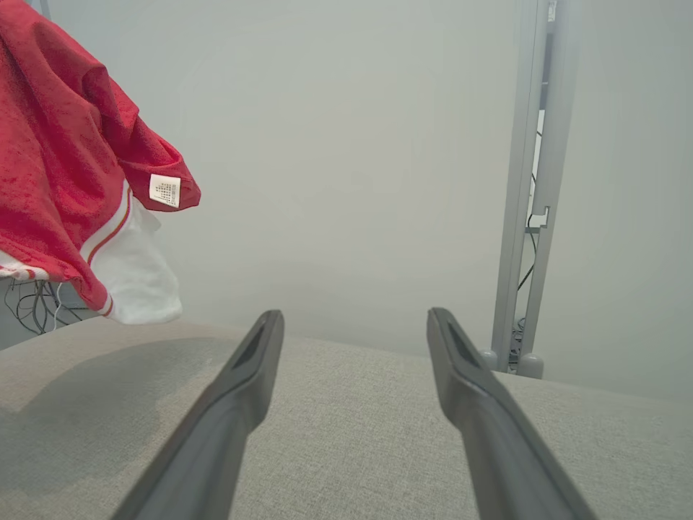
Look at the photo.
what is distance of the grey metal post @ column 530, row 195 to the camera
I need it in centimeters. That's 56.3 centimeters.
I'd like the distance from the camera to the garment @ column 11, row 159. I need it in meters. About 0.228 meters.
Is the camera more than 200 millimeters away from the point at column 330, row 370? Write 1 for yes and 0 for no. 1
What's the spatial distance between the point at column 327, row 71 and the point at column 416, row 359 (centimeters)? Close to 49.5 centimeters.
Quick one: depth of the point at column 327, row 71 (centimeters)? Depth: 62.3 centimeters.
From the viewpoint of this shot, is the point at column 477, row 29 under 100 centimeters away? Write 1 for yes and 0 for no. 1
